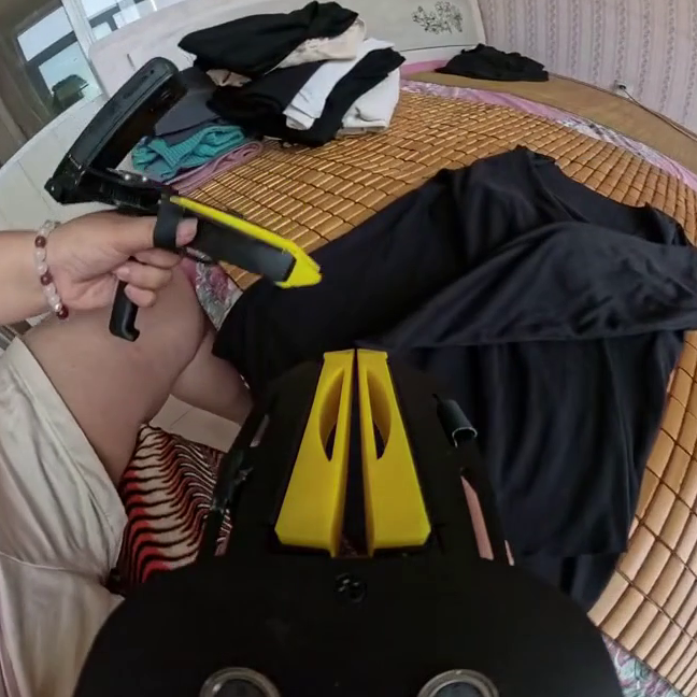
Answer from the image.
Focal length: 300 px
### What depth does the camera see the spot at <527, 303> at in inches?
approximately 10.0 inches

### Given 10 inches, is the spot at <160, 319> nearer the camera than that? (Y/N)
N

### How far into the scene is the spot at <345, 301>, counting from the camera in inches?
approximately 12.4 inches

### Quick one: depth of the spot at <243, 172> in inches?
approximately 24.2 inches

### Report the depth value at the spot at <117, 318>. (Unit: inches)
approximately 8.0 inches

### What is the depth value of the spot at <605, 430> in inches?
approximately 7.1 inches

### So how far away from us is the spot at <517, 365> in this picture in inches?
approximately 9.0 inches

